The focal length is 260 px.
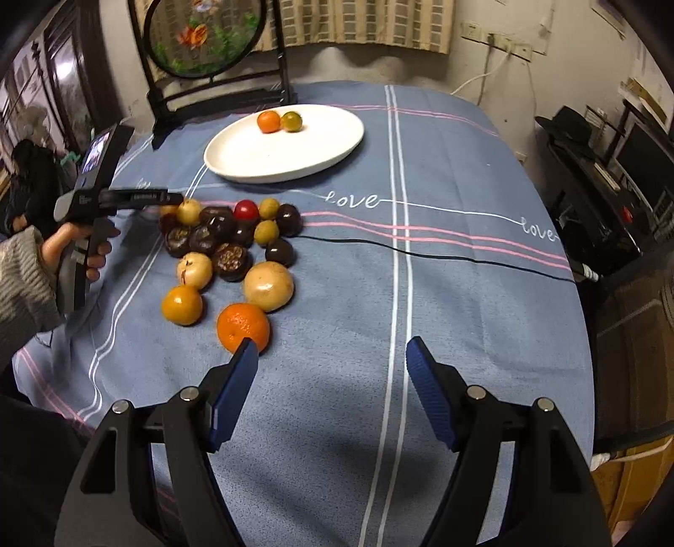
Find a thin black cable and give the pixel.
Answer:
(429,256)

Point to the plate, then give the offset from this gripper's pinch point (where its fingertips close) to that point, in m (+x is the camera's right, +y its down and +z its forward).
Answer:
[274, 156], offset (-0.094, -0.222, 0.238)

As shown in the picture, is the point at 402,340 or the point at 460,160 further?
the point at 460,160

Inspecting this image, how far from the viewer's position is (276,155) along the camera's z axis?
36.8 centimetres

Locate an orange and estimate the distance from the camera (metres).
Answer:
[243, 326], 0.188 metres

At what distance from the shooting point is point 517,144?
937 millimetres

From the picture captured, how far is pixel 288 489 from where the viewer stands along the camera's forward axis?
142 mm

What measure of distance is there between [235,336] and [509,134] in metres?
1.395

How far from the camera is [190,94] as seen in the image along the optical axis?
0.428m

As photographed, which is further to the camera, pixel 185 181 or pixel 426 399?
pixel 185 181

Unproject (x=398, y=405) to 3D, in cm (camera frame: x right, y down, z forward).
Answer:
(4.9, 9.9, 17.4)

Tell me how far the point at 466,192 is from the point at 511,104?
3.443 ft

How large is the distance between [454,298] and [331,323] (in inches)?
4.46

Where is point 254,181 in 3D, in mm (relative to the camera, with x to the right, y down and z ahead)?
(-102, -120, 308)

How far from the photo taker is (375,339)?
20.8 cm

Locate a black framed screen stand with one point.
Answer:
[202, 51]

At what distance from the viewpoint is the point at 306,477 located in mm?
148

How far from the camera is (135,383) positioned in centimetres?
18.1

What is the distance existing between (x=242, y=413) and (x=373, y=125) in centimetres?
45.8

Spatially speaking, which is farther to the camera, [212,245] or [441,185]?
[441,185]

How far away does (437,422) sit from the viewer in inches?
2.85
